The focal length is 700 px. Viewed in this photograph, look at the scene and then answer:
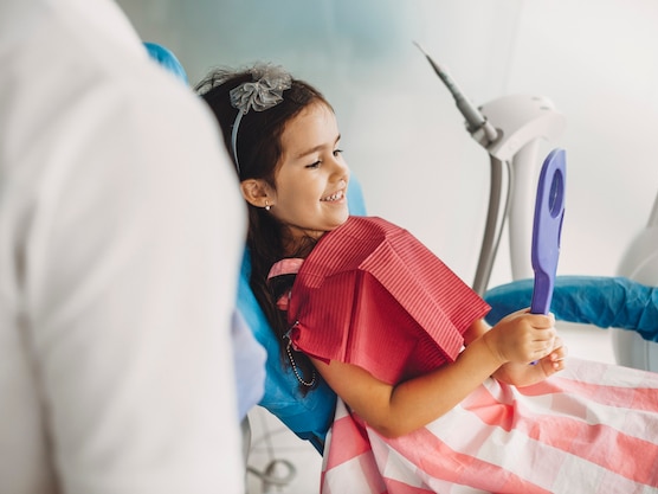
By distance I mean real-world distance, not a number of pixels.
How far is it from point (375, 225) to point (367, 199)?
34.9 inches

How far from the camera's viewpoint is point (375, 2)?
1.70m

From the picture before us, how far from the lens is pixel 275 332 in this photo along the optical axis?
0.92m

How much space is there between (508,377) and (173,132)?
31.0 inches

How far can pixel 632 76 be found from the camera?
202 cm

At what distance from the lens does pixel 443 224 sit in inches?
78.7

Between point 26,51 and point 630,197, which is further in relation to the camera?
point 630,197

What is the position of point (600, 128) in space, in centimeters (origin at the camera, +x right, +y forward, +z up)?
(79, 204, 34)

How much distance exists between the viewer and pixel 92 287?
340 mm

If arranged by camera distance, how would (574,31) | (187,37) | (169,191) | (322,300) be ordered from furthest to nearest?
1. (574,31)
2. (187,37)
3. (322,300)
4. (169,191)

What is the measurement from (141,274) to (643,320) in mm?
1074

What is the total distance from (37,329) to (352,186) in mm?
911

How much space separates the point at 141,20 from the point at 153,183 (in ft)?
4.22

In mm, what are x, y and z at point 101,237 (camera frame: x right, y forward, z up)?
(-111, 340, 5)

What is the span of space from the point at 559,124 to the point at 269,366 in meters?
0.88

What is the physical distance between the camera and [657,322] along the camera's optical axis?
120 centimetres

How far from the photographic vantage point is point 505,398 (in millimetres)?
1017

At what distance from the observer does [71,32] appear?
364 mm

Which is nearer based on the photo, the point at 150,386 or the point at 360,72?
the point at 150,386

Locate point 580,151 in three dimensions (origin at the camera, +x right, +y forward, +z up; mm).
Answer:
(736, 2055, 281)

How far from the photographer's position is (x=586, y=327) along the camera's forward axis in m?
2.04

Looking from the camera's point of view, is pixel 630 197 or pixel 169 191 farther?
pixel 630 197

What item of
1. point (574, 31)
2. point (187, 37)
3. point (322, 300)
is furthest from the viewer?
point (574, 31)
